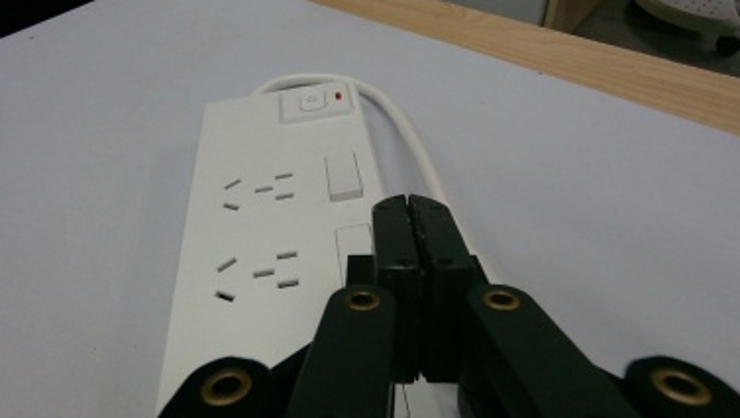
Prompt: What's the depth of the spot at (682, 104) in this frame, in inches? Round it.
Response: around 11 inches

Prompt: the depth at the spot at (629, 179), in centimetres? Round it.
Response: around 21 centimetres

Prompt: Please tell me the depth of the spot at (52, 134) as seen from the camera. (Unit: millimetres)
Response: around 270 millimetres

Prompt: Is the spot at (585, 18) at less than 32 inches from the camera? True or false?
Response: false

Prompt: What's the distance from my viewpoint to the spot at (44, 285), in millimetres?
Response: around 193 millimetres

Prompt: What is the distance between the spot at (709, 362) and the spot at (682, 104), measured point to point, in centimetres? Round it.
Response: around 19 centimetres

